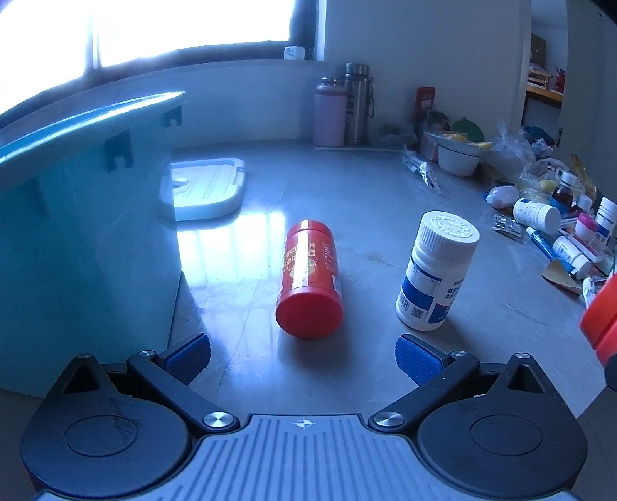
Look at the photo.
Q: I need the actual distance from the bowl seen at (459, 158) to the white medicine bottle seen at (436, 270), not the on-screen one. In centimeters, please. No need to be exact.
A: Around 51cm, point to point.
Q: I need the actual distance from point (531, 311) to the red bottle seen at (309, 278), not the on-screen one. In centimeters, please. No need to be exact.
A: Around 26cm, point to point.
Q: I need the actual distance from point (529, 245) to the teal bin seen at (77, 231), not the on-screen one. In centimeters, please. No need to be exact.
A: Around 53cm, point to point.
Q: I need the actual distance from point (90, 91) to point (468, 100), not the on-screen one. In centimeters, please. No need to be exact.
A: Around 119cm, point to point.
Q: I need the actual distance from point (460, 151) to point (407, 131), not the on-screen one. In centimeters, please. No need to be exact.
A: Around 24cm, point to point.
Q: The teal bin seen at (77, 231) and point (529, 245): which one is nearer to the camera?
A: That would be the teal bin seen at (77, 231).
